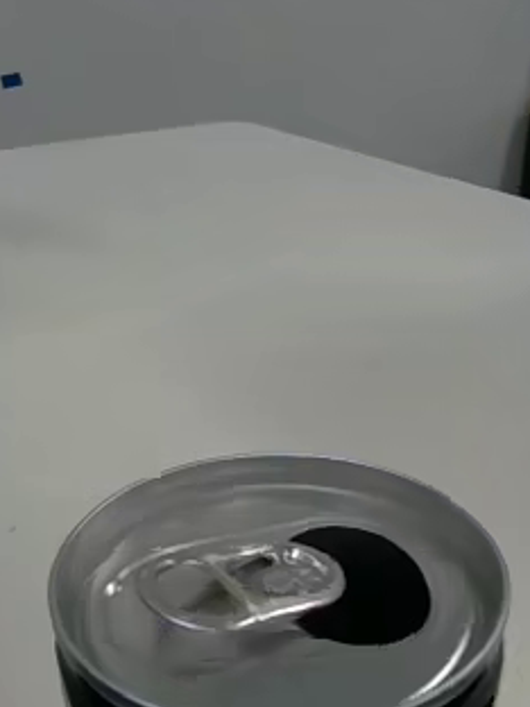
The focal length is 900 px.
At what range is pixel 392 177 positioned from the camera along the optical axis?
2.438 ft

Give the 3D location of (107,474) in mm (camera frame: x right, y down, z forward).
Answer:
(-57, 44, 318)

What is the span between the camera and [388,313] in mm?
465

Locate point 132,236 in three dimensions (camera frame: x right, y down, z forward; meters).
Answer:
(-0.086, -0.074, 0.595)

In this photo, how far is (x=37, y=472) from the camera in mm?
320

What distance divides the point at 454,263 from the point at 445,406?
191mm

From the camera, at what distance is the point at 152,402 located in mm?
373

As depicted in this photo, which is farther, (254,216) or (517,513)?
(254,216)

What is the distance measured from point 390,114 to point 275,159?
97.6 cm

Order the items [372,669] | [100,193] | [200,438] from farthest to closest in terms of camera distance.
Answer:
[100,193] > [200,438] > [372,669]

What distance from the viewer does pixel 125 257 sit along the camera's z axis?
55.8 cm

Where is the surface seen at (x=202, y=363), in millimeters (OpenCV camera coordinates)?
(-28, 6, 408)

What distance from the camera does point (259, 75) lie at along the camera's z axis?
1.550 metres

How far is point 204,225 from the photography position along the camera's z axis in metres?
0.622

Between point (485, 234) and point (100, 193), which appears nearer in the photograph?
point (485, 234)

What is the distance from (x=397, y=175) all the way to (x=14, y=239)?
0.320m

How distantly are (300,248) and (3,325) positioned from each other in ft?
0.652

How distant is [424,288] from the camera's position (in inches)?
19.73

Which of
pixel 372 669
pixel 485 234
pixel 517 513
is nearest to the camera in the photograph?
pixel 372 669

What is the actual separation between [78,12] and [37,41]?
74 millimetres

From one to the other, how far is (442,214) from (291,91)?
1014 millimetres

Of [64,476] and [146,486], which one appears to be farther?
[64,476]

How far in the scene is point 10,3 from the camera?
1.310 meters
